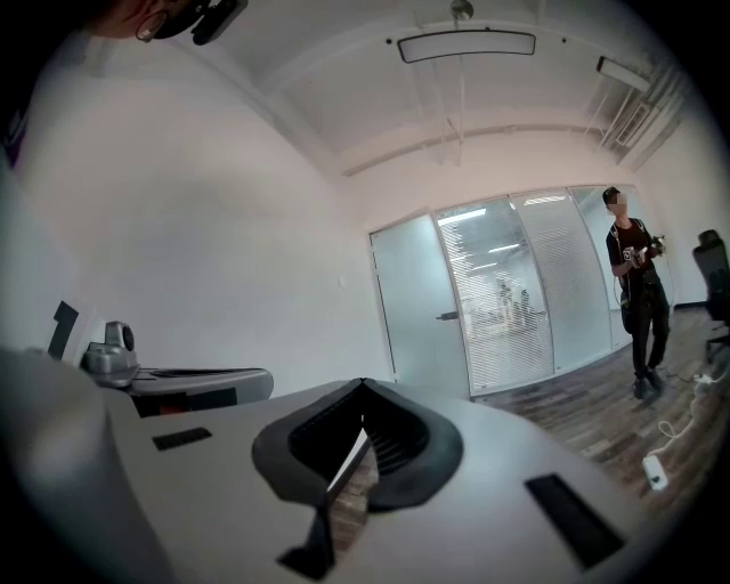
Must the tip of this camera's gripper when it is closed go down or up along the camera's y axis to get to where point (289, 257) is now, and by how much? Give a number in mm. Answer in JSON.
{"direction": "up", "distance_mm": 255}

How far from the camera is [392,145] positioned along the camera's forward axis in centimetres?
199.7

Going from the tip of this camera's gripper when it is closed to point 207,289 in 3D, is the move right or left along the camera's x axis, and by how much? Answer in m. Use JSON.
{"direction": "left", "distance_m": 0.550}

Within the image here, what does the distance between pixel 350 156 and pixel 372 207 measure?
82.4 centimetres

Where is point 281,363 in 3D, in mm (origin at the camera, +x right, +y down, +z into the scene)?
(-388, 330, 721)

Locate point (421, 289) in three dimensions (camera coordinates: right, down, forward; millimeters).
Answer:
(692, -42, 2028)

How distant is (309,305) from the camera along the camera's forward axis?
1011mm

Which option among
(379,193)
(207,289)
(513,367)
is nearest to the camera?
(207,289)

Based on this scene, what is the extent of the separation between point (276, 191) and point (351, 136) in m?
1.82

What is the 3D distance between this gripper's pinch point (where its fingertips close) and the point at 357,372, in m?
1.38

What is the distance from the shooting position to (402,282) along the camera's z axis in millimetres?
2134

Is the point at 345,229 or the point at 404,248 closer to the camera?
the point at 345,229

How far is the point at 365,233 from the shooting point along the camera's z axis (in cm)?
239.9

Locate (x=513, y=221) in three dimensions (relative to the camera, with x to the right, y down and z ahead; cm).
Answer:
(189.0, -89.7, 167.8)

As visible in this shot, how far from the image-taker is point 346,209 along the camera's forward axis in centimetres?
193.6

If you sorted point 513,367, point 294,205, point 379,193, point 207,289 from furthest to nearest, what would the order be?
1. point 379,193
2. point 513,367
3. point 294,205
4. point 207,289

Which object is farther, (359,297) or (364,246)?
(364,246)

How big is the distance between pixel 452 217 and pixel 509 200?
85.5 cm

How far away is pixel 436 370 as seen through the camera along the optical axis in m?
1.86

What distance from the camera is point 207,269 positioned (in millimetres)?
489

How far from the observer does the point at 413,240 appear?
2.11 m

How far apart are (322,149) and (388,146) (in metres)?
1.00

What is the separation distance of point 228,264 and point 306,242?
23.33 inches

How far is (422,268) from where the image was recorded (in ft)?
6.70

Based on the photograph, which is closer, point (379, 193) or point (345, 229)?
point (345, 229)

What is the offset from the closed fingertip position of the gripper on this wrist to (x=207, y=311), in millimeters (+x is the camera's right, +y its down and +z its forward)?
(-538, 14, 362)

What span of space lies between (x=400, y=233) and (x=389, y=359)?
1659 mm
